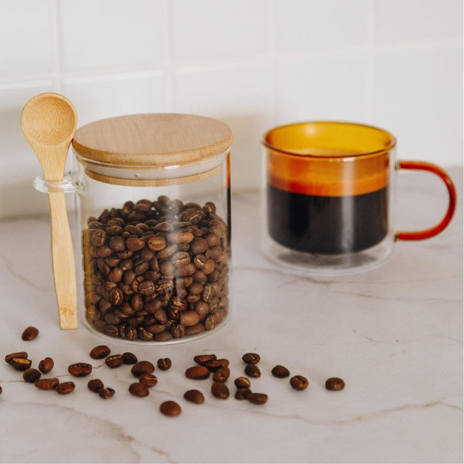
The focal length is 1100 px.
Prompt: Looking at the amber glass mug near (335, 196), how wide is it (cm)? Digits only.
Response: 12.9

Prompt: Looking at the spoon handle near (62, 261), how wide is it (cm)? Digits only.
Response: 1.3

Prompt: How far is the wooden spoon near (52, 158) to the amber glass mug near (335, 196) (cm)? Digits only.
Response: 19.6

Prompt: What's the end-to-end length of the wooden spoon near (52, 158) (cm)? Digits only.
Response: 13.9

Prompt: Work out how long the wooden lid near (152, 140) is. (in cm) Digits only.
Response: 9.4

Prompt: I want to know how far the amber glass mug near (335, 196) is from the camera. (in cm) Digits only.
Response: 73.7

